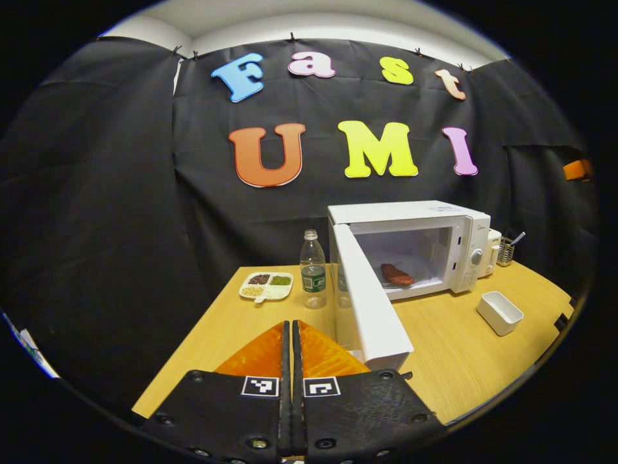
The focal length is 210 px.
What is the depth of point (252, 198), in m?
0.75
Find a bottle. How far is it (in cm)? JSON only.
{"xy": [311, 258], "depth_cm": 45.4}
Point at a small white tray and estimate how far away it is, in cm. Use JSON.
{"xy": [274, 292], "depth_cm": 52.9}
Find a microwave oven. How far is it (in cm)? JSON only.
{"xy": [430, 237], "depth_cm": 49.2}
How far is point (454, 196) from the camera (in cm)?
74.3
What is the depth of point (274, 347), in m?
0.10
